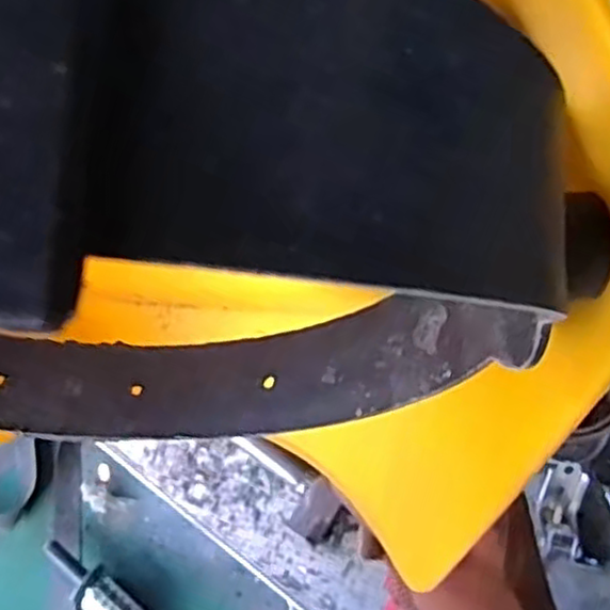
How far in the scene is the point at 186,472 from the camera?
2.887 feet

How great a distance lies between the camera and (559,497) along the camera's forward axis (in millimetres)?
860

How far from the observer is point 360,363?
0.578ft

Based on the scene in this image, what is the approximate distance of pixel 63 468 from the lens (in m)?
1.37

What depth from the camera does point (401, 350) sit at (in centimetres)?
16.8

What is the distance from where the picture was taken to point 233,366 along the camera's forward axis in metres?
0.20

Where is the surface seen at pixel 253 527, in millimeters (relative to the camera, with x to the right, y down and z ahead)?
(-62, 253, 860)

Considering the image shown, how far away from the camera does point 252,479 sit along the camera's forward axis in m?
0.88

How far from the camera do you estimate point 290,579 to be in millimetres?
844

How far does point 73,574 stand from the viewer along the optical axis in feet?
4.43
